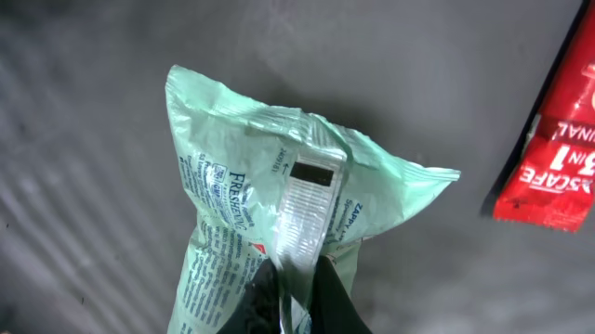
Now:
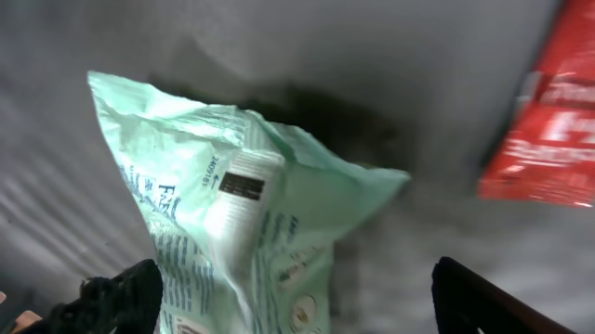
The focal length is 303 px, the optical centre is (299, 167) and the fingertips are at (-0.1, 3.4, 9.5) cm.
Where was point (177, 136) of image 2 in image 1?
[245, 131]
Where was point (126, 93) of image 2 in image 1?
[200, 89]
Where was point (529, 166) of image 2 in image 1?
[534, 191]
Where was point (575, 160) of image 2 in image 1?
[570, 188]
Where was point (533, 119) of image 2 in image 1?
[541, 151]
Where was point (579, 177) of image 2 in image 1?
[571, 204]
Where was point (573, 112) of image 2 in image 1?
[571, 147]
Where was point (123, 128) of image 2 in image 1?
[193, 120]
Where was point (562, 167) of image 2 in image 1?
[559, 193]
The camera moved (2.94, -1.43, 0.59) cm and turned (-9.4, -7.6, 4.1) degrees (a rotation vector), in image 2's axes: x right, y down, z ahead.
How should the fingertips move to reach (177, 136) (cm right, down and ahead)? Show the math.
Same point in image 1: (245, 131)
Lens distortion: small
With the camera's turn undone = (245, 131) rotated by (9.4, 7.6, -4.1) degrees = (280, 83)
Parallax in x = 280 - 177 = 103 px
Pixels from centre = 280 - 299 = -19 px
Depth = (focal length × move right - pixels from centre × move ahead) / parallax = (303 × 2.94 - (-19) × 0.59) / 103 = (890.82 - (-11.21)) / 103 = 902.03 / 103 = 8.8 cm
Right of the camera = (x - centre x) × depth / focal length = (177 - 299) × 8.8 / 303 = -3.5 cm
Down from the camera = (y - centre y) × depth / focal length = (136 - 167) × 8.8 / 303 = -0.9 cm
From the fingertips = (right, down, depth) - fingertips = (-3.5, -0.9, 8.8) - (-0.1, 3.4, 9.5) = (-3.4, -4.3, -0.7) cm
If I closed now, would that point be between the fingertips? no
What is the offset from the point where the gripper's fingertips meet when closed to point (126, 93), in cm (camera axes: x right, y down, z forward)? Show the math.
Same point in image 1: (200, 89)
Lens distortion: small
With the camera's turn undone = (200, 89) rotated by (9.4, 7.6, -4.1) degrees = (232, 43)
Parallax in x = 232 - 126 = 106 px
Pixels from centre = 232 - 299 = -67 px
Depth = (focal length × move right - pixels from centre × move ahead) / parallax = (303 × 2.94 - (-67) × 0.59) / 106 = (890.82 - (-39.53)) / 106 = 930.35 / 106 = 8.8 cm
Right of the camera = (x - centre x) × depth / focal length = (126 - 299) × 8.8 / 303 = -5.0 cm
Down from the camera = (y - centre y) × depth / focal length = (93 - 167) × 8.8 / 303 = -2.1 cm
From the fingertips = (right, down, depth) - fingertips = (-5.0, -2.1, 8.8) - (-0.1, 3.4, 9.5) = (-4.9, -5.5, -0.7) cm
If I closed now, would that point be between the fingertips? no
